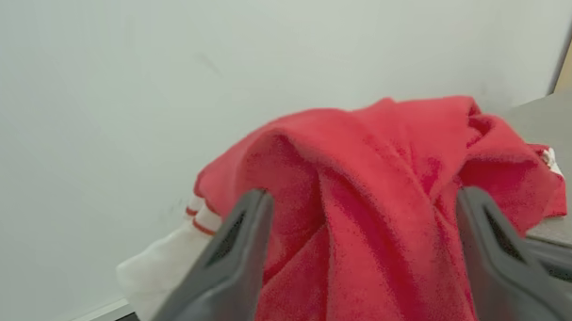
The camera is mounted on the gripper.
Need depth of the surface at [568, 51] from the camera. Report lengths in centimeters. Somewhere near 138.3 cm.
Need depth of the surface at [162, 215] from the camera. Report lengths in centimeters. Somewhere near 73.8 cm.
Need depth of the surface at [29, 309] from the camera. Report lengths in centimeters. Somewhere near 66.6 cm.
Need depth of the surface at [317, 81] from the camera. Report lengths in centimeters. Somewhere near 82.3 cm.
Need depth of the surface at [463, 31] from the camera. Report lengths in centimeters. Somewhere near 103.1 cm.
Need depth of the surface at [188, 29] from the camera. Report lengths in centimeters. Somewhere near 64.6 cm.
